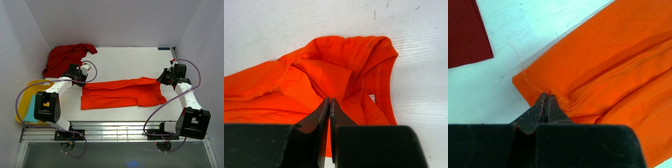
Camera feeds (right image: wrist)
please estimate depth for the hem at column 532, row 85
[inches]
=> Depth: 7.1 in.
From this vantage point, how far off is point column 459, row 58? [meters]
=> About 0.183 m.
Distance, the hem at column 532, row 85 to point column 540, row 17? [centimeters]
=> About 7.7 cm.
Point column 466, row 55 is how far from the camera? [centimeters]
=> Around 18.2 cm.
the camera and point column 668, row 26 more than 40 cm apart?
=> No.
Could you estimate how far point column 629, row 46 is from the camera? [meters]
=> Close to 0.187 m.
